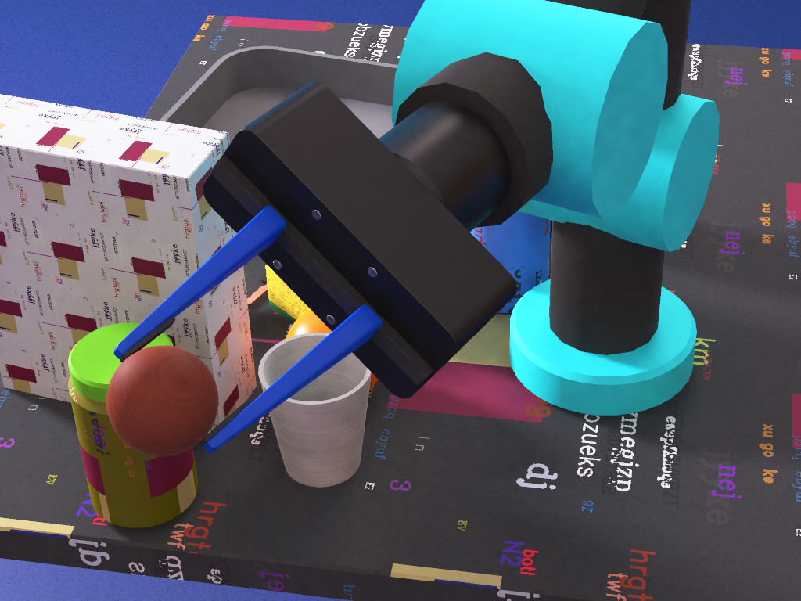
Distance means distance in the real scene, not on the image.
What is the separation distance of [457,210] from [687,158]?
0.32 metres

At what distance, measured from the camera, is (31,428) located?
1.07 m

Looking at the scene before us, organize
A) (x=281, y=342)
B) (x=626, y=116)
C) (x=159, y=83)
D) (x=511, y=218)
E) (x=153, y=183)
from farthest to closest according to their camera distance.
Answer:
(x=159, y=83)
(x=511, y=218)
(x=281, y=342)
(x=153, y=183)
(x=626, y=116)

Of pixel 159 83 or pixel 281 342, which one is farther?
pixel 159 83

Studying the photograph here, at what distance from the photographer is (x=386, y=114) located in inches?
54.90

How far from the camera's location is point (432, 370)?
659 millimetres

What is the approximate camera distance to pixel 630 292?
1.03 m

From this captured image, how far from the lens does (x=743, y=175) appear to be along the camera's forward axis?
130.1 centimetres

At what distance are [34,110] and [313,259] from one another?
0.41m

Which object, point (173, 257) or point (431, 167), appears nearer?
point (431, 167)

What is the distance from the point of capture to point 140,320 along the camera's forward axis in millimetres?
1014

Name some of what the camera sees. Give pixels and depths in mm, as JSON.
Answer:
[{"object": "ball", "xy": [162, 401], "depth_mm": 574}]

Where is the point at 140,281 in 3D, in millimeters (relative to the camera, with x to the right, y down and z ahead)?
(-167, -12, 993)

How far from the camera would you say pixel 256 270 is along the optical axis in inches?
47.69

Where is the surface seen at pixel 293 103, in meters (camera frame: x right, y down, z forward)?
(-0.046, -0.085, 0.669)

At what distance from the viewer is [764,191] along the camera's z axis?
1.28m

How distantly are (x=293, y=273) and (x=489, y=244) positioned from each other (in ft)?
1.47

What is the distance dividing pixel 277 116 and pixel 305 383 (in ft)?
0.39
